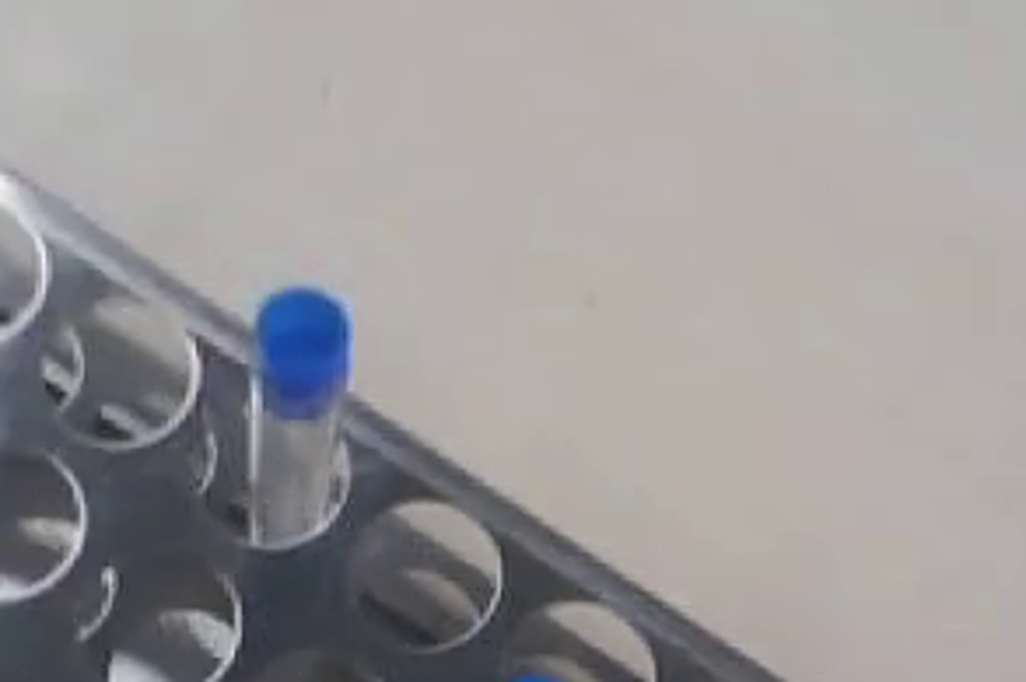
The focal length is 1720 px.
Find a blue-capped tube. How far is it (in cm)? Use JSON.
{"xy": [302, 341], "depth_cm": 21.4}
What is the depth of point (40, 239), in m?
0.25
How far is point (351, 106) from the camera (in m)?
0.36
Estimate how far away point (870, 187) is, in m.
0.37
